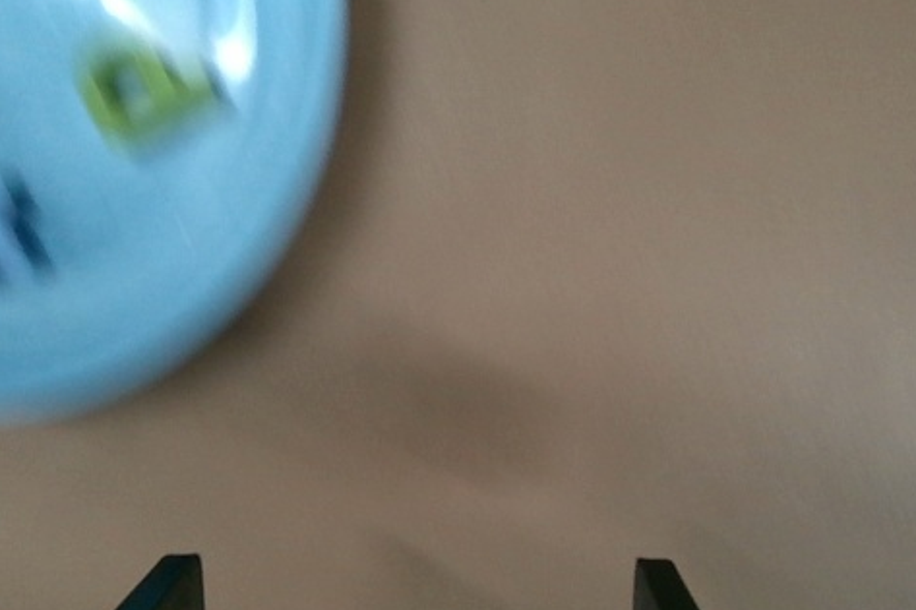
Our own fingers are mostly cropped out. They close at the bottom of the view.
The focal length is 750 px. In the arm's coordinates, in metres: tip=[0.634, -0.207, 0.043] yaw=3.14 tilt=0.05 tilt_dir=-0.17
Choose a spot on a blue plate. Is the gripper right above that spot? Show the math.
Blue plate: pixel (95, 33)
Spot straight below the gripper: (436, 527)
Offset right in the picture ≈ -0.086 m
Offset up in the picture ≈ 0.136 m
Picture right, in the arm's axes = (cos(yaw), sin(yaw)) = (cos(3.14), sin(3.14)) = (-1.000, 0.002)
Picture up, in the arm's axes = (-sin(yaw), cos(yaw)) = (-0.002, -1.000)
Move = offset right × picture right + offset up × picture up = -0.086 × (-1.000, 0.002) + 0.136 × (-0.002, -1.000) = (0.086, -0.136) m
Goal = tip + move = (0.634, -0.207) + (0.086, -0.136) = (0.720, -0.343) m
Length of the move = √(0.086² + (-0.136)²) = 0.161 m
Lined up (within 0.02 m)? 0.161 ≥ 0.02, so no
